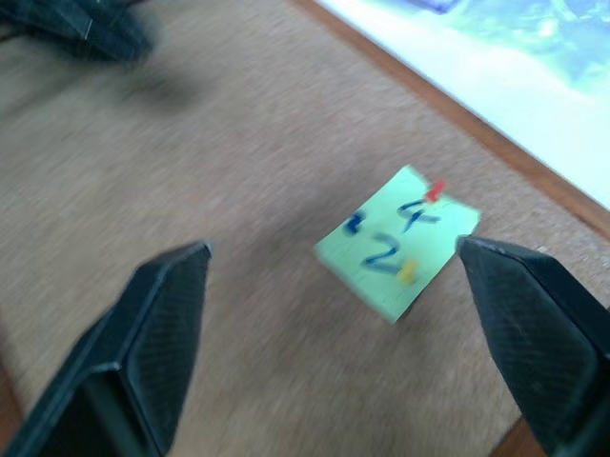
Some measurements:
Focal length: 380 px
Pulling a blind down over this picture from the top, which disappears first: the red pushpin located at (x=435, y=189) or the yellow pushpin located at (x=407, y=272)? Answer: The red pushpin.
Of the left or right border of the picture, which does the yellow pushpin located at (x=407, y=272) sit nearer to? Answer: Right.
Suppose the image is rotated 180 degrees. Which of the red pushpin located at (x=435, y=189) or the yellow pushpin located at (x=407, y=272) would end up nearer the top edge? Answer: The yellow pushpin.
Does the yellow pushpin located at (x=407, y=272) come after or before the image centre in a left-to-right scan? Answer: After.
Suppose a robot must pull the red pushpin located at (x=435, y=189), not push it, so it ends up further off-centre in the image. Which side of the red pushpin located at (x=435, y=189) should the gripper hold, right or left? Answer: Right.
